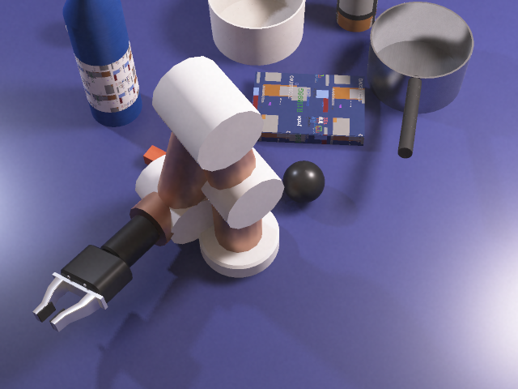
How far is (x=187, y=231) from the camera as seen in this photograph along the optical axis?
1272 mm

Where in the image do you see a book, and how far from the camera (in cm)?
(310,108), 143.7 cm

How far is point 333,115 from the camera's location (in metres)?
1.43

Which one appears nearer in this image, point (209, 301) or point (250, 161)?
point (250, 161)

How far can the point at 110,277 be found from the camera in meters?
1.17

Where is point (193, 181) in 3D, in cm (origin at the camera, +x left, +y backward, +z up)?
(8.7, -113.6, 1.7)

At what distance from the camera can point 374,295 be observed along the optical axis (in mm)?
1278

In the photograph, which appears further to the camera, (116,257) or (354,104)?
(354,104)

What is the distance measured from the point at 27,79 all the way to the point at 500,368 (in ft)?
3.02

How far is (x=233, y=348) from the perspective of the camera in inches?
48.69

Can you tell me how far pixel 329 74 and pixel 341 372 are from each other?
524 mm

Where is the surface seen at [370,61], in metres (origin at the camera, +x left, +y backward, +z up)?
(-0.187, -1.448, 0.224)

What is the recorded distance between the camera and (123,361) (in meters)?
1.23

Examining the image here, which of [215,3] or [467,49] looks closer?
[467,49]

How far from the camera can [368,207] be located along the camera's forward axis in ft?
4.46

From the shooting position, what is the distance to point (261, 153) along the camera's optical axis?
142.0 centimetres

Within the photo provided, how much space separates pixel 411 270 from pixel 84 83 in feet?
1.95

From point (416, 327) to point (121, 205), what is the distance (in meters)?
0.49
